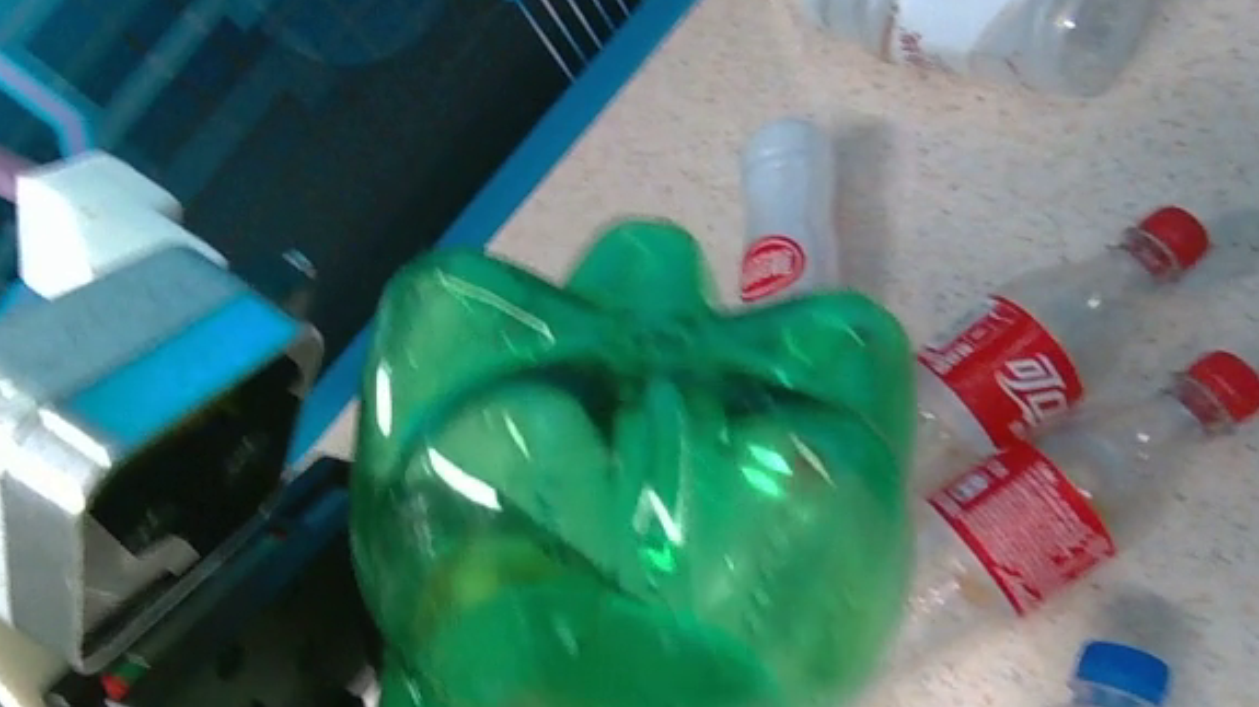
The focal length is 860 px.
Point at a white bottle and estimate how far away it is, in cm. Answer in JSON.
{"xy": [1047, 20], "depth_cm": 42.5}
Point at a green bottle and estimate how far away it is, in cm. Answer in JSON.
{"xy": [633, 519], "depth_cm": 8.3}
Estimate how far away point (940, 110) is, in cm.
51.0
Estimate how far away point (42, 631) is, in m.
0.11
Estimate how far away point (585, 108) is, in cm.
70.4
